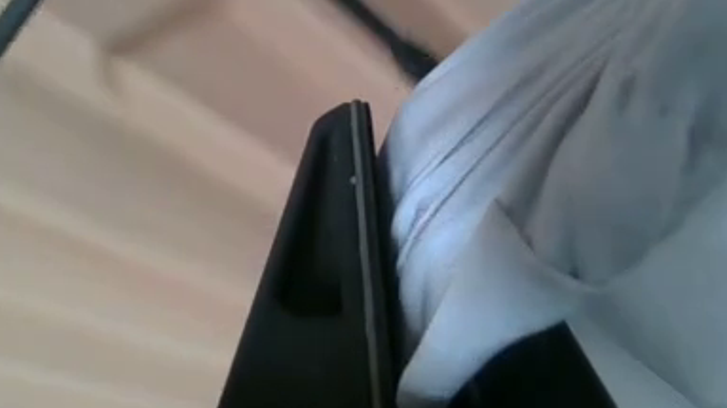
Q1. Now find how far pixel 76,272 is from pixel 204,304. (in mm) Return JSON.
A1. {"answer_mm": 213}

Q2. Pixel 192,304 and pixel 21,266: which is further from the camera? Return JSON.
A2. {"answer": "pixel 192,304"}

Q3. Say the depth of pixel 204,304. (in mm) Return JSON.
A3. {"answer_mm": 1022}

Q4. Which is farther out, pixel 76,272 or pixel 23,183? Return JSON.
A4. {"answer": "pixel 76,272"}

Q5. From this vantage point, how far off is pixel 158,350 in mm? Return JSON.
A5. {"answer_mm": 1081}

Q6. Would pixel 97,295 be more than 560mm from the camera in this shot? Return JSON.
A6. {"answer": true}

